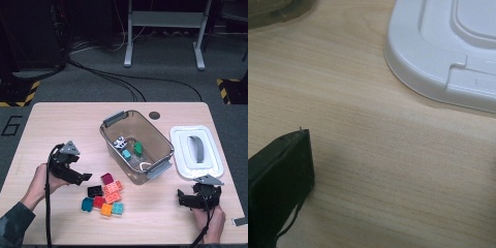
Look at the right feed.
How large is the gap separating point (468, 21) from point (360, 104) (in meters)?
0.078

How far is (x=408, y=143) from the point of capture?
10.4 centimetres

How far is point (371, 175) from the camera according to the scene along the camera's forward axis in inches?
3.88

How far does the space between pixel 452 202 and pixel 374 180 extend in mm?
34

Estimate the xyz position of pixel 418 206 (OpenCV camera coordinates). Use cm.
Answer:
(1.9, 3.4, 9.0)

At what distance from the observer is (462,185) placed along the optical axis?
92mm

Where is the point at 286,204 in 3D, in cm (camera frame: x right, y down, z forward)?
(-2.5, 2.4, 6.9)

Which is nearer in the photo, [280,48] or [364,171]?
[364,171]

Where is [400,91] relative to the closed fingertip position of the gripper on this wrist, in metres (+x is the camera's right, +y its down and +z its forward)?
(-0.005, -0.024, 0.007)

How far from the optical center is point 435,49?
4.41 inches

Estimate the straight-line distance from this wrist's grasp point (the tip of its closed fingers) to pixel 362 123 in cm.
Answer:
2.6

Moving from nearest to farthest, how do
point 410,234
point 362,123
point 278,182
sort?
point 278,182, point 410,234, point 362,123

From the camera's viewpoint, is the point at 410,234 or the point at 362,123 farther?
the point at 362,123

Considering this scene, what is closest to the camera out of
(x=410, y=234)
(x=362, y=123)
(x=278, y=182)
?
(x=278, y=182)

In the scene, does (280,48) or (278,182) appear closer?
(278,182)

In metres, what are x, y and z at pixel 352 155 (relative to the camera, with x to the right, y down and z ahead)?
(-0.008, 0.014, 0.104)

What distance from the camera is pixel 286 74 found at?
13.0 centimetres

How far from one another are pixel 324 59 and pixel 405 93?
53mm

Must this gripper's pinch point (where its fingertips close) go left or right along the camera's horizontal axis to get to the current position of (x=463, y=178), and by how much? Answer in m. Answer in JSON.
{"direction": "right", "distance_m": 0.019}

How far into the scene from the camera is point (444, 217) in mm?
87

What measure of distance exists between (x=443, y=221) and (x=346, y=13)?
5.39 inches

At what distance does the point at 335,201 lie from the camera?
0.312ft

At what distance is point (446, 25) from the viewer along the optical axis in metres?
0.129

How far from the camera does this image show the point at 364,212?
0.301 feet

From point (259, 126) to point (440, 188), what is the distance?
91 millimetres

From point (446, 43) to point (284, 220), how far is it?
0.113 m

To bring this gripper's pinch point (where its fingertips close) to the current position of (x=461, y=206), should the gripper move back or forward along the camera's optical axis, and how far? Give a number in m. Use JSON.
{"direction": "back", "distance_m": 0.022}
